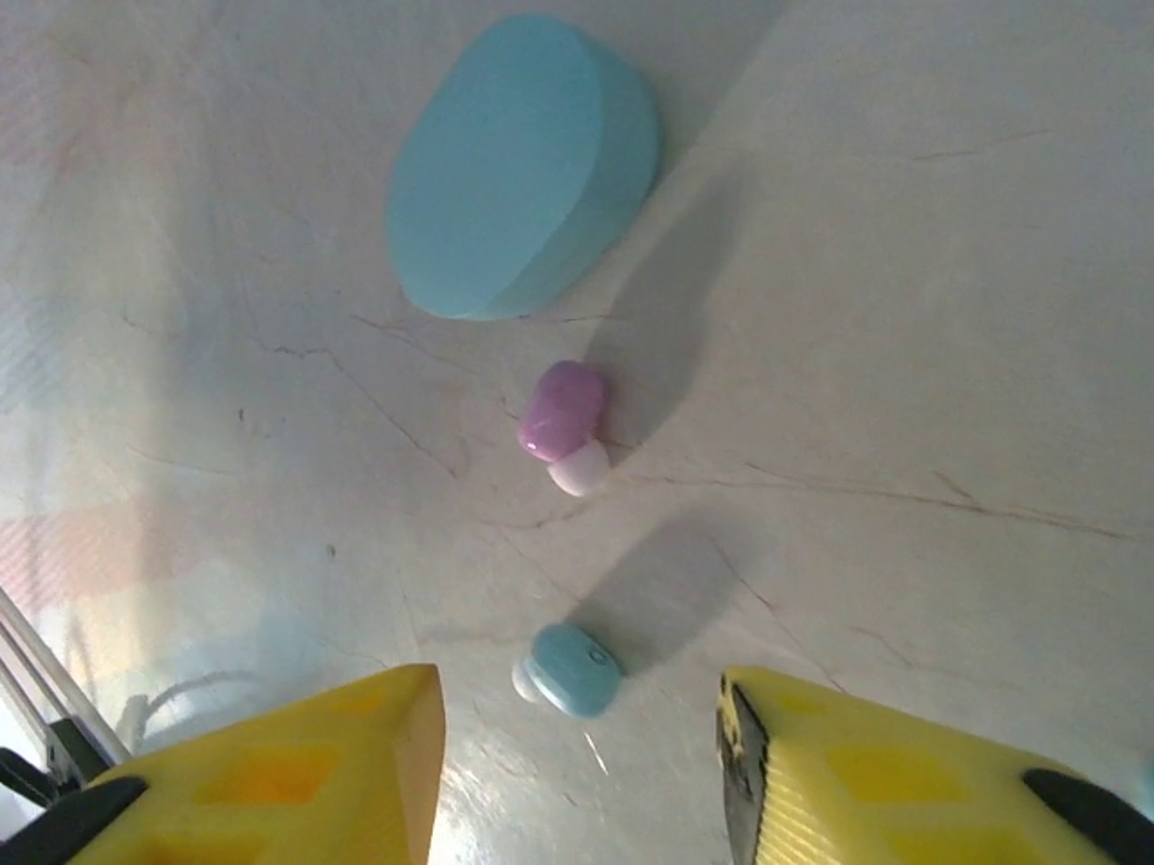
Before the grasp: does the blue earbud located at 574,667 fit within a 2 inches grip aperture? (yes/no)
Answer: Yes.
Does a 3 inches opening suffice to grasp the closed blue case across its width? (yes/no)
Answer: Yes.
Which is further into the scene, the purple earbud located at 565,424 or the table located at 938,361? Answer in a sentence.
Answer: The purple earbud lies farther out.
